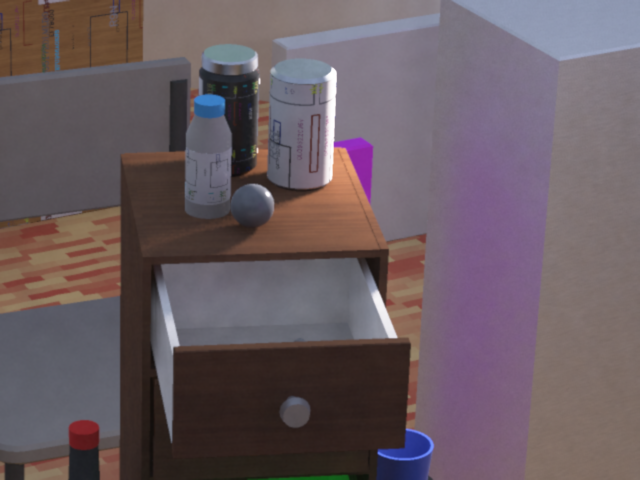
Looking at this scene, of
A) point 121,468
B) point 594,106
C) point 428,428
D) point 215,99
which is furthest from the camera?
point 428,428

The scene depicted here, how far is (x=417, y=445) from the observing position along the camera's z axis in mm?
2795

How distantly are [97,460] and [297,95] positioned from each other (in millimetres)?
413

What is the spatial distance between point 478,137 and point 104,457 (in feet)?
3.282

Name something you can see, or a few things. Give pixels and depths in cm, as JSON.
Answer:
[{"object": "bottle", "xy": [208, 160], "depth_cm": 236.3}, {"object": "ball", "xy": [252, 205], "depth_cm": 234.7}]

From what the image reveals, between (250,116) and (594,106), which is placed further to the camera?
(594,106)

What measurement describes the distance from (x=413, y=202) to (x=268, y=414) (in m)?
2.980

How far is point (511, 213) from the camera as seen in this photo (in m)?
3.679

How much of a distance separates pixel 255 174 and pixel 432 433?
1586 mm

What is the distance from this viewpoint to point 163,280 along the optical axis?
2.329 metres

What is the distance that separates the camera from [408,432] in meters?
2.796

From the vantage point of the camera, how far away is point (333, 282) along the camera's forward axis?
7.989 feet

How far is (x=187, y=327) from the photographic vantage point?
7.974ft

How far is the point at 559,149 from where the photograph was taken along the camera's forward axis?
3.559m

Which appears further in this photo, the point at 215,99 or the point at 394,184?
the point at 394,184

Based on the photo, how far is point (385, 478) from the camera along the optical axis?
275.2cm

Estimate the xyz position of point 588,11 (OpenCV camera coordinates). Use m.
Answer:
(0.408, -0.347, 3.685)

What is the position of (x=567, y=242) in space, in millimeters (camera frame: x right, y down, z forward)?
(371, 4, 3637)
